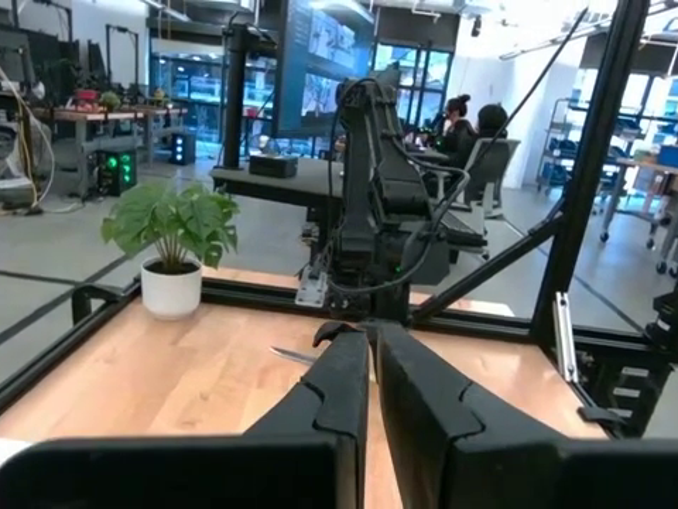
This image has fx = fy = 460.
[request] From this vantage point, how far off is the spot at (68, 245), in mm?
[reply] 3313 millimetres
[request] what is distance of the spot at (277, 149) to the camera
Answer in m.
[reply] 1.313 metres
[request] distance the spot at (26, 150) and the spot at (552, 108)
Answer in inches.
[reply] 207.1 inches
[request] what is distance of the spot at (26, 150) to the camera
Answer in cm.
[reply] 411.0 centimetres
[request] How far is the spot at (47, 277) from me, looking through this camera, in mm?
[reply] 2763 millimetres
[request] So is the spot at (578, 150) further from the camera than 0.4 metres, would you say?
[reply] yes
